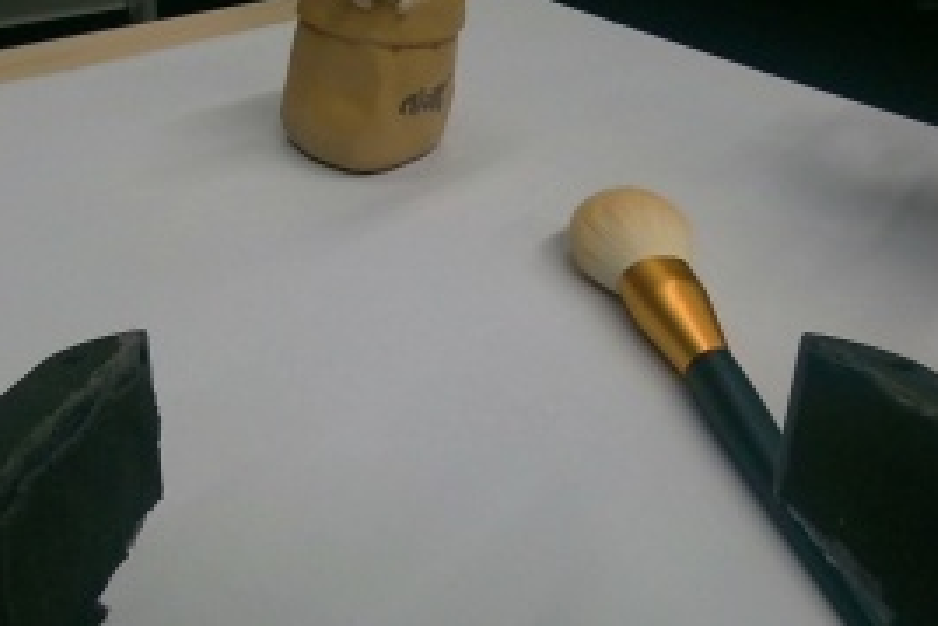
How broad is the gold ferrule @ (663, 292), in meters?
0.026 m
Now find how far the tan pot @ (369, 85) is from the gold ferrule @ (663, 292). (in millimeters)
152 mm
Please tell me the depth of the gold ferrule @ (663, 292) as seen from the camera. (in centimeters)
27.0 cm
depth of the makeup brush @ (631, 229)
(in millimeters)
288 mm
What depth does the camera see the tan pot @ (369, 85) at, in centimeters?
32.8 cm
